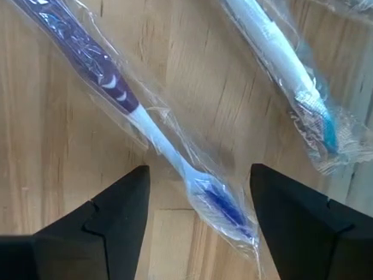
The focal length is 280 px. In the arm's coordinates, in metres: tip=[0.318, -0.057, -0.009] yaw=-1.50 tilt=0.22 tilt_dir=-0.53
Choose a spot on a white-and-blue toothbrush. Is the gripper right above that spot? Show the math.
White-and-blue toothbrush: at (276, 51)
Where the gripper would land: (205, 174)
Gap right in the picture ≈ 0.022 m
Gap up in the picture ≈ 0.047 m
Picture right, in the arm's axes = (cos(yaw), sin(yaw)) = (cos(-1.50), sin(-1.50)) = (0.071, -0.997)
Picture up, in the arm's axes = (-sin(yaw), cos(yaw)) = (0.997, 0.071)
Move = gap right * picture right + gap up * picture up = 0.022 * (0.071, -0.997) + 0.047 * (0.997, 0.071) = (0.048, -0.019) m
Target = tip + move = (0.318, -0.057) + (0.048, -0.019) = (0.366, -0.076) m
Distance to move = sqrt(0.048^2 + (-0.019)^2) = 0.052 m
Lined up (within 0.02 m)? 0.052 >= 0.02, so no
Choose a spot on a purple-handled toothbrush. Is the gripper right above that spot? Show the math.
Purple-handled toothbrush: at (91, 61)
Where the gripper would land: (205, 174)
Gap right in the picture ≈ -0.040 m
Gap up in the picture ≈ 0.043 m
Picture right, in the arm's axes = (cos(yaw), sin(yaw)) = (cos(-1.50), sin(-1.50)) = (0.071, -0.997)
Picture up, in the arm's axes = (-sin(yaw), cos(yaw)) = (0.997, 0.071)
Move = gap right * picture right + gap up * picture up = -0.040 * (0.071, -0.997) + 0.043 * (0.997, 0.071) = (0.040, 0.043) m
Target = tip + move = (0.318, -0.057) + (0.040, 0.043) = (0.358, -0.014) m
Distance to move = sqrt(0.040^2 + 0.043^2) = 0.059 m
Lined up (within 0.02 m)? 0.059 >= 0.02, so no
